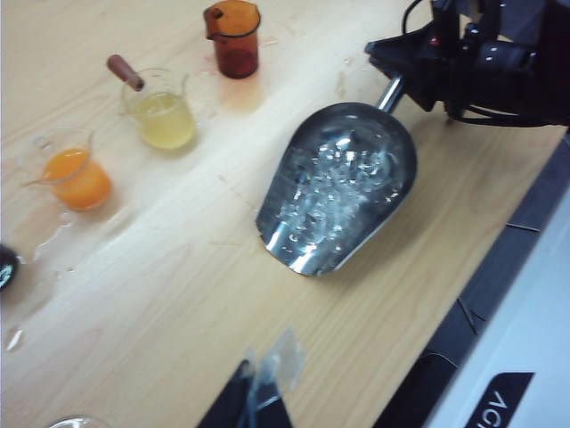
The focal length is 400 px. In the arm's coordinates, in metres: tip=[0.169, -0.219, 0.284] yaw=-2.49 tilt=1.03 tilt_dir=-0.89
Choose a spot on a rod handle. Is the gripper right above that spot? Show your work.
Rod handle: pixel (390, 91)
Spot straight below the gripper: below the picture
Offset right in the picture ≈ 0.092 m
Offset up in the picture ≈ 0.287 m
Picture right, in the arm's axes = (cos(yaw), sin(yaw)) = (cos(-2.49), sin(-2.49)) = (-0.795, -0.606)
Picture up, in the arm's axes = (-sin(yaw), cos(yaw)) = (0.606, -0.795)
Move = offset right × picture right + offset up × picture up = 0.092 × (-0.795, -0.606) + 0.287 × (0.606, -0.795) = (0.101, -0.284) m
Target = tip + move = (0.169, -0.219) + (0.101, -0.284) = (0.270, -0.503) m
Distance to move = √(0.101² + (-0.284)²) = 0.301 m
Lined up (within 0.02 m)? 0.301 ≥ 0.02, so no
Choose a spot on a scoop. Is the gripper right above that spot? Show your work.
Scoop: pixel (395, 147)
Spot straight below the gripper: below the picture
Offset right in the picture ≈ 0.092 m
Offset up in the picture ≈ 0.226 m
Picture right, in the arm's axes = (cos(yaw), sin(yaw)) = (cos(-2.49), sin(-2.49)) = (-0.795, -0.606)
Picture up, in the arm's axes = (-sin(yaw), cos(yaw)) = (0.606, -0.795)
Move = offset right × picture right + offset up × picture up = 0.092 × (-0.795, -0.606) + 0.226 × (0.606, -0.795) = (0.064, -0.235) m
Target = tip + move = (0.169, -0.219) + (0.064, -0.235) = (0.233, -0.454) m
Distance to move = √(0.064² + (-0.235)²) = 0.244 m
Lined up (within 0.02 m)? 0.244 ≥ 0.02, so no
